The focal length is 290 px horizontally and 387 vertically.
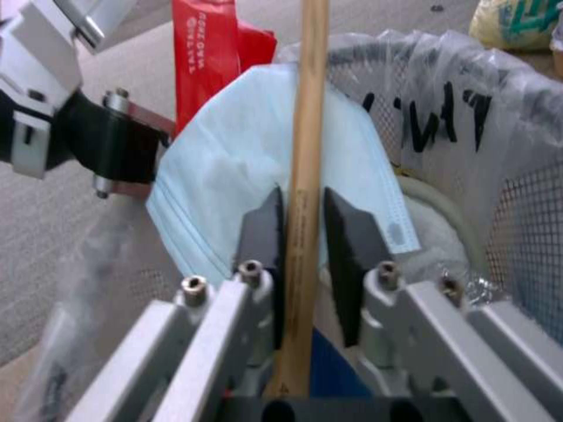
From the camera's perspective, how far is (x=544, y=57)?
773 mm

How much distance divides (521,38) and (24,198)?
1.577m

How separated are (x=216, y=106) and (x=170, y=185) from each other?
0.110 feet

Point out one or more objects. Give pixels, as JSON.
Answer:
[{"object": "stick", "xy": [308, 118]}]

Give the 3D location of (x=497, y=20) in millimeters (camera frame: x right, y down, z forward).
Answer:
(624, -412, 814)

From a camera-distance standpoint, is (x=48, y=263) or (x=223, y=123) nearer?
(x=223, y=123)

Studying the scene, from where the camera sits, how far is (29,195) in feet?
3.131

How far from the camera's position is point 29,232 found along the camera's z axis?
0.842 m

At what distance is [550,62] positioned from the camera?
0.752 metres

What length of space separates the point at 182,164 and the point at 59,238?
2.917 feet

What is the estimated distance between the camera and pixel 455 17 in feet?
3.619

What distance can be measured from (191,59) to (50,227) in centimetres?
94.4

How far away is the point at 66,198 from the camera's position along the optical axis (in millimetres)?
900

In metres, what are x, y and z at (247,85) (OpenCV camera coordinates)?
(-0.016, -0.044, 0.134)

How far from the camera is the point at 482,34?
859mm

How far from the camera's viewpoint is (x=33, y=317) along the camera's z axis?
64.3cm
